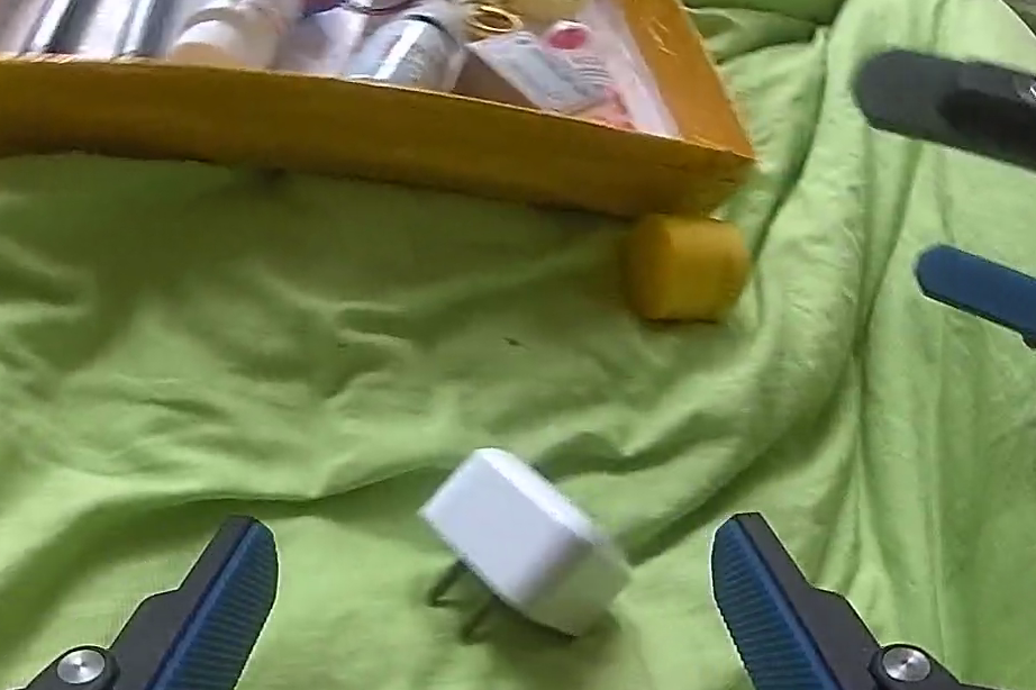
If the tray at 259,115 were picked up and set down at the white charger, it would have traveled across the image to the right.
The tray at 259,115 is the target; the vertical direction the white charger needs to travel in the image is up.
